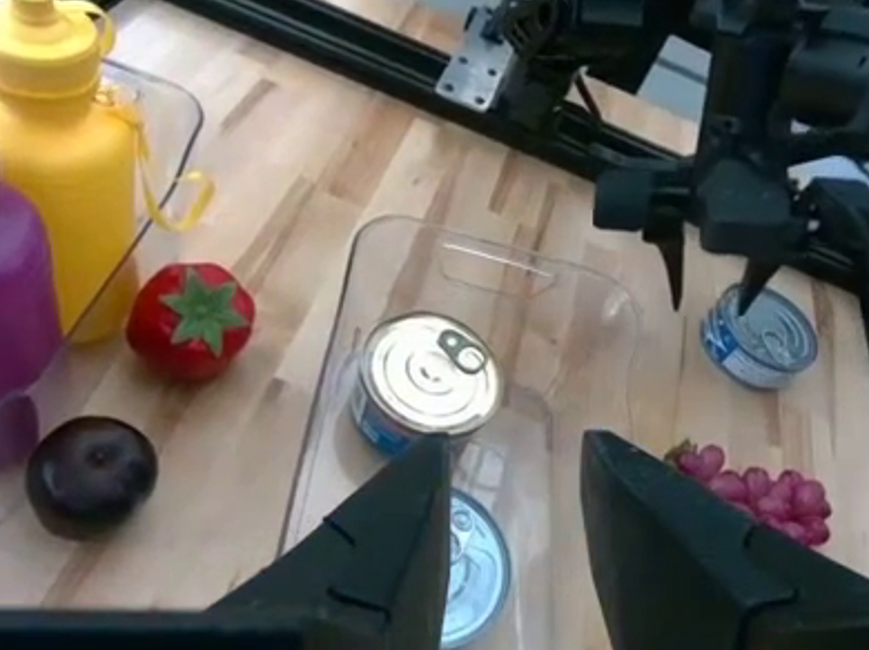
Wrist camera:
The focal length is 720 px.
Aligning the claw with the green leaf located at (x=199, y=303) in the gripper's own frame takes 14.8 cm left and 6.2 cm down.
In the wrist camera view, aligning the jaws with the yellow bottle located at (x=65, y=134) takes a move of 18.3 cm left and 3.0 cm up.
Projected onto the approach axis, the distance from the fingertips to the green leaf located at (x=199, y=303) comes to 27.0 cm.
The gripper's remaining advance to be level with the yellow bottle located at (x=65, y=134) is 22.9 cm.
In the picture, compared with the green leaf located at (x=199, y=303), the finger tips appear lower.
